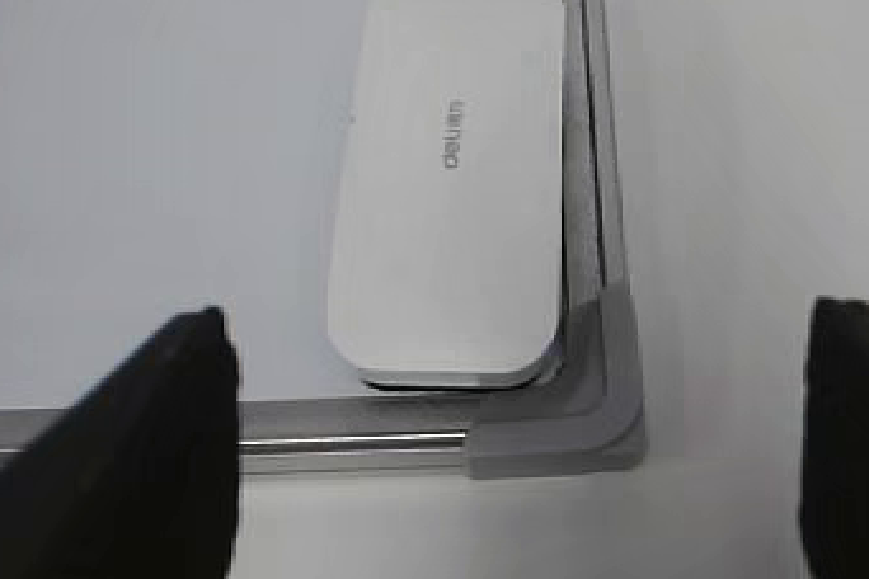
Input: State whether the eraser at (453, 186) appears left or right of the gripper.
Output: Left
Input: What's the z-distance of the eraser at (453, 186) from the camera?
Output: 35.3 cm
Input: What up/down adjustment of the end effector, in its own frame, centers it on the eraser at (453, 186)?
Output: Down: 8.8 cm
